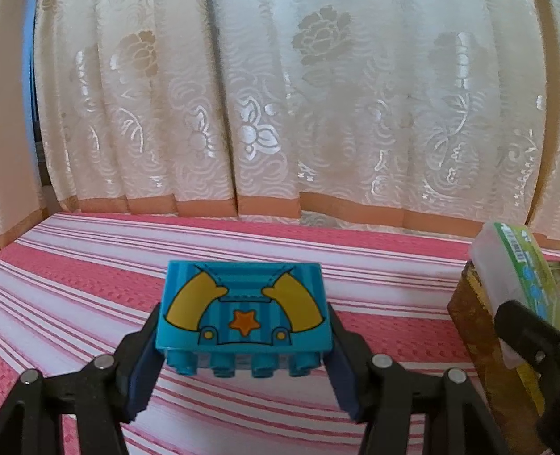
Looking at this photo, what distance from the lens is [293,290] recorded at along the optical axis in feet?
0.337

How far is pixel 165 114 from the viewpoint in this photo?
32.8 cm

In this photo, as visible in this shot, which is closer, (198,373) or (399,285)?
(198,373)

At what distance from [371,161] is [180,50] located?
11.23 inches

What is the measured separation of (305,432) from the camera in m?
0.134

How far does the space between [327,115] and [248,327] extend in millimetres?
316

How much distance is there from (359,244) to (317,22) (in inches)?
11.75

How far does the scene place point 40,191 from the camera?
15.53 inches

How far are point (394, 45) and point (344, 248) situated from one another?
26.7cm

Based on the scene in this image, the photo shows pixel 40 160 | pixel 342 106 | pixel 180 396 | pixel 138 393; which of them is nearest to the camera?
pixel 138 393

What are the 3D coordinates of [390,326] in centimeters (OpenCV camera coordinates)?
(10.2, 8.6, 22.1)

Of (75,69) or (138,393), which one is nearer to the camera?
(138,393)

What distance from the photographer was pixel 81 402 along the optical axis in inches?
1.83

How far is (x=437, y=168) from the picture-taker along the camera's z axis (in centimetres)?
33.6

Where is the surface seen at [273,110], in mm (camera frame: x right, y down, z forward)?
(-4, -142, 313)

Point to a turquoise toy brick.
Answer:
(244, 313)

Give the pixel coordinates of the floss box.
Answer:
(519, 281)

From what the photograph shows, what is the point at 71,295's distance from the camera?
223 millimetres

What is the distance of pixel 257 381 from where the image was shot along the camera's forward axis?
6.64 inches

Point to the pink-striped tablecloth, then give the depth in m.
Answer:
[94, 281], 0.249 m
